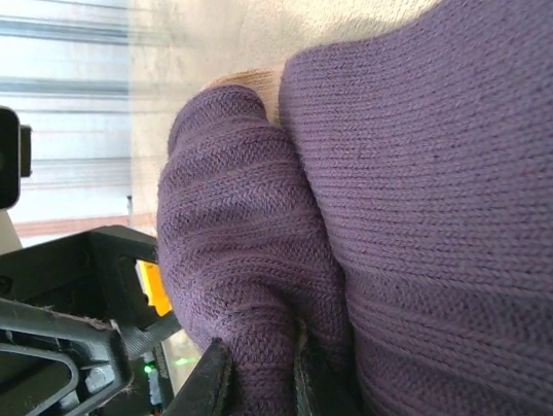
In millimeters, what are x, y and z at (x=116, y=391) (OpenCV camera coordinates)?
(-42, 48, 103)

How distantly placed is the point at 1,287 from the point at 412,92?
0.487ft

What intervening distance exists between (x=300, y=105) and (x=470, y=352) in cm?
6.2

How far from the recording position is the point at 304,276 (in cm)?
8.9

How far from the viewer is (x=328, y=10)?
0.329 feet

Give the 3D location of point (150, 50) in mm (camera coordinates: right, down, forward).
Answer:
(-105, -131, 336)

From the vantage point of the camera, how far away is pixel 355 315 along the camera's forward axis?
0.282ft

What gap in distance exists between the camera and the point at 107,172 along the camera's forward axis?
60.9 centimetres

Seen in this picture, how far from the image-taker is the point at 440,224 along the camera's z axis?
2.59 inches

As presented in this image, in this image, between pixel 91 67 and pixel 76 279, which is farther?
pixel 91 67

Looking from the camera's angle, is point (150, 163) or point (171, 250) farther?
point (150, 163)

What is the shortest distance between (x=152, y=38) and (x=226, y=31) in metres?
0.190

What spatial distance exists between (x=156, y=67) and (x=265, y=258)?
0.904ft

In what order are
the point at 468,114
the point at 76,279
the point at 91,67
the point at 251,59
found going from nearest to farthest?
the point at 468,114 → the point at 251,59 → the point at 76,279 → the point at 91,67

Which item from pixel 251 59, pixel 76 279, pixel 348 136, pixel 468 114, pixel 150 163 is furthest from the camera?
pixel 150 163

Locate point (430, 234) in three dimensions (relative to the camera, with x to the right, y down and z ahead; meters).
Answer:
(0.025, 0.004, 0.068)

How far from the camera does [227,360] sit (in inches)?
3.02

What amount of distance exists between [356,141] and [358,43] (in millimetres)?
20

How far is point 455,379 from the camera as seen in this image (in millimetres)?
64

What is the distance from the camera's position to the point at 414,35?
0.072 m

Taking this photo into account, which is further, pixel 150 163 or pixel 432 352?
pixel 150 163

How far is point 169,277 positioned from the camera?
9.5cm

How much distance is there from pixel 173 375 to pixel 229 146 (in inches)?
13.85
